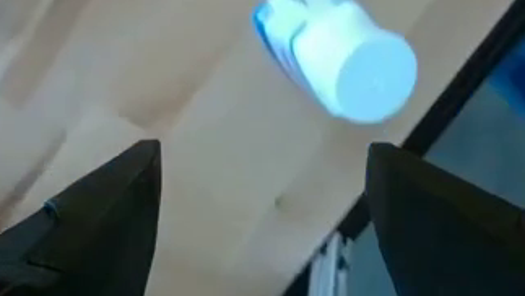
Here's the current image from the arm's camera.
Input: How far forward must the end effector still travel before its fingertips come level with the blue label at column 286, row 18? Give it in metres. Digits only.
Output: 0.147
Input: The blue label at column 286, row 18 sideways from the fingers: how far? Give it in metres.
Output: right by 0.018
